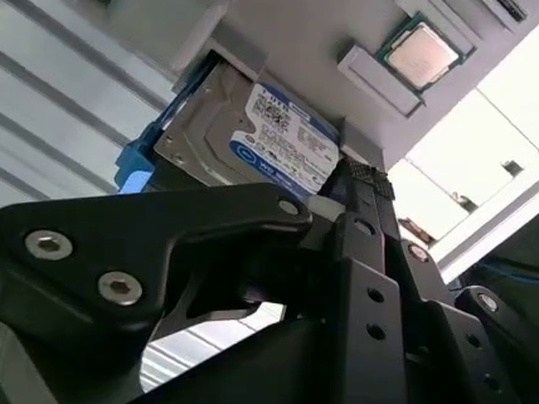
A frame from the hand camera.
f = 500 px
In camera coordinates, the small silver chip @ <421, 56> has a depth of 28.7 cm.
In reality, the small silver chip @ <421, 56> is 3.4 cm wide.
